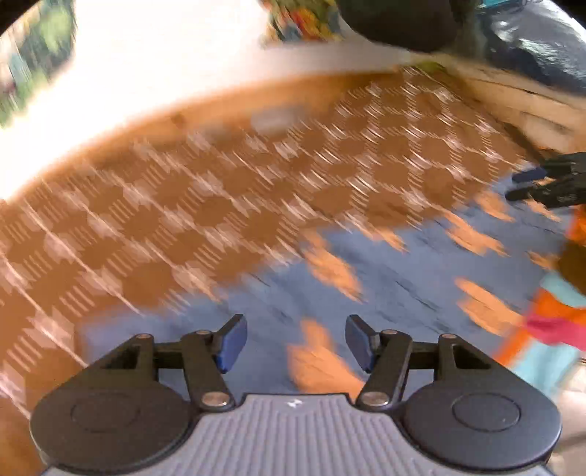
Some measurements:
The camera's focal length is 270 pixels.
1. I'd like to know how much farther the surface at (472, 139) is than the surface at (203, 366) from where the camera is.
A. 1.71m
B. 0.30m
C. 0.96m
D. 0.54m
B. 0.30m
2. Distance of the surface at (439, 84) from the lens?
A. 0.43m
B. 0.24m
C. 0.13m
D. 0.79m
A. 0.43m
3. Need to know the nearer one: the surface at (337, 248) or the brown patterned cover at pixel (220, 205).
A. the brown patterned cover at pixel (220, 205)
B. the surface at (337, 248)
B. the surface at (337, 248)
4. Is the surface at (291, 220) farther from the camera than the surface at (414, 360)?
A. Yes
B. No
A. Yes
5. Report the depth value at the surface at (322, 285).
A. 0.46m
B. 1.45m
C. 0.26m
D. 0.82m
C. 0.26m
6. The brown patterned cover at pixel (220, 205) to the surface at (203, 366), how far?
A. 0.33m
B. 0.15m
C. 0.07m
A. 0.33m
7. Between the surface at (337, 248) and the surface at (291, 220), how far is it?
A. 0.05m
B. 0.03m
C. 0.08m
D. 0.01m
C. 0.08m
